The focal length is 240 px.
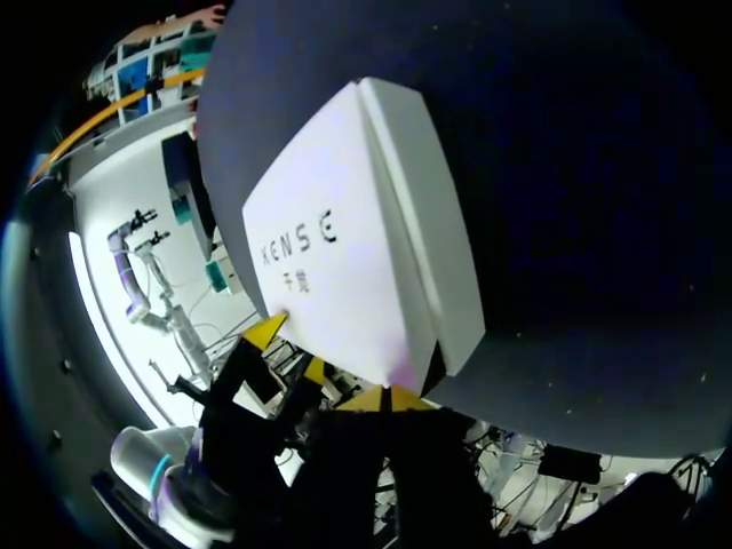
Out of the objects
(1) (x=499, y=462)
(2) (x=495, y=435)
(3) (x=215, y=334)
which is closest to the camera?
(1) (x=499, y=462)

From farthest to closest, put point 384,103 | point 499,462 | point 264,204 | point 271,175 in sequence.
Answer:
point 499,462, point 264,204, point 271,175, point 384,103

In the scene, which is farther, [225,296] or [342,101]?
[225,296]

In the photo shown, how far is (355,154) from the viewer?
0.076 metres

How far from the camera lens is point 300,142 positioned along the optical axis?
9.6 cm

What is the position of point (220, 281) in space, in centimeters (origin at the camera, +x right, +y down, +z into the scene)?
(-184.1, -13.1, 225.8)

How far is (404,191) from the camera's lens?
79 mm

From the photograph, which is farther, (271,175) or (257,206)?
(257,206)

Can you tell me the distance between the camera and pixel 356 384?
2.698 m

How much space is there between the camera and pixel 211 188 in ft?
1.583

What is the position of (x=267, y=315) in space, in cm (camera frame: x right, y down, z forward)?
(-29.7, 5.5, 56.3)

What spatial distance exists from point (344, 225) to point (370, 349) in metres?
0.059

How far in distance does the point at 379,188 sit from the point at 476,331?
0.086 m

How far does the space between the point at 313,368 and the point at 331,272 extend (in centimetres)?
10.8

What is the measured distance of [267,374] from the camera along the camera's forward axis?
170.4 cm

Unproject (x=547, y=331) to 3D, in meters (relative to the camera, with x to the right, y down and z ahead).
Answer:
(0.088, 0.020, 0.105)

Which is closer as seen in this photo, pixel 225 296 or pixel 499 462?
pixel 499 462

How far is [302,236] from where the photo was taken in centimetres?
12.2

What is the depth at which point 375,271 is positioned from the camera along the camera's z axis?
8.9cm

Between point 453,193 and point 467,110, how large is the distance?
42mm

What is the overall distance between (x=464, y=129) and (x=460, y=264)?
6.4 cm

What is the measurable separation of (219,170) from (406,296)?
52.1cm

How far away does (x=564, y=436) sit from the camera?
4.74 inches
